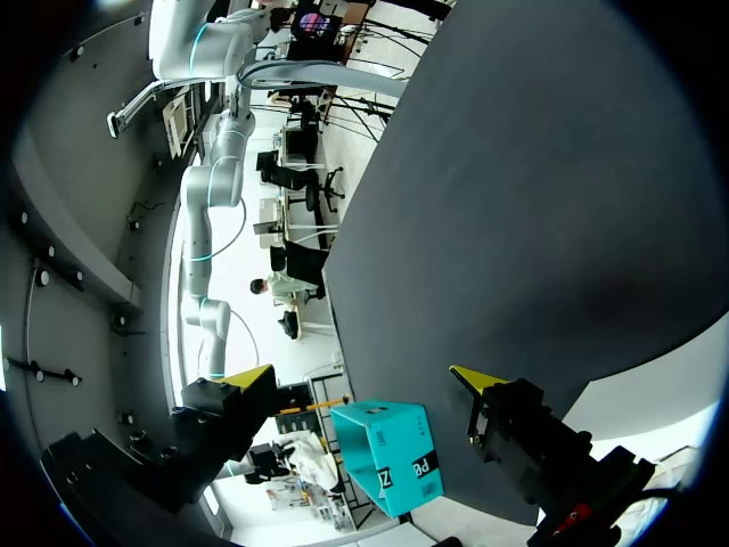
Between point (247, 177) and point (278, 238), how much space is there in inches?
63.85

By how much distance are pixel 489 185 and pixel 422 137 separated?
0.693 feet

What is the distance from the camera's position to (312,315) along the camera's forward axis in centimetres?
323.6

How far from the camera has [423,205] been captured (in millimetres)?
473

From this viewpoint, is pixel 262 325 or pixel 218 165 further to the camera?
pixel 262 325

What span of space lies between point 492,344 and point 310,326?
2.832 m

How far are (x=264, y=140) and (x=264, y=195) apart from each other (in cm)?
168.8

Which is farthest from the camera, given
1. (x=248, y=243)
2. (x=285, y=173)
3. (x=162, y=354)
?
(x=248, y=243)

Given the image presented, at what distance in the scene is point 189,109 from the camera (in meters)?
2.697

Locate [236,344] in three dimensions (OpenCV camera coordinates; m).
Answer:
(-1.718, 0.891, 2.885)

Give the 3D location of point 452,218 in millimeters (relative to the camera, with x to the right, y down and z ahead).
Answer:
(161, -109, 398)

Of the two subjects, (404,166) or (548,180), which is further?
(404,166)

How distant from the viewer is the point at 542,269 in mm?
248

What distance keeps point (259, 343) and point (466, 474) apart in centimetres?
313.2

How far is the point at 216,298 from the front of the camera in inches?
119.37

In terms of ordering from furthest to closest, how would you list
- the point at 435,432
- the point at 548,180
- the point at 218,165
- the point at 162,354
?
the point at 162,354 → the point at 218,165 → the point at 435,432 → the point at 548,180

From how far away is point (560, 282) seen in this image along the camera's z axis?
0.223m

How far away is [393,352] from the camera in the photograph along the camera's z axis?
2.121 feet

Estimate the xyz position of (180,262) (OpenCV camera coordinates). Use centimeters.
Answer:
(-276.6, -25.6, 290.0)

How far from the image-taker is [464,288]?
1.279ft

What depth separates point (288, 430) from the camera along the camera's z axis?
232.4 centimetres

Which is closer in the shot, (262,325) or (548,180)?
(548,180)

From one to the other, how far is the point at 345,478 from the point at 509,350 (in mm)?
3591
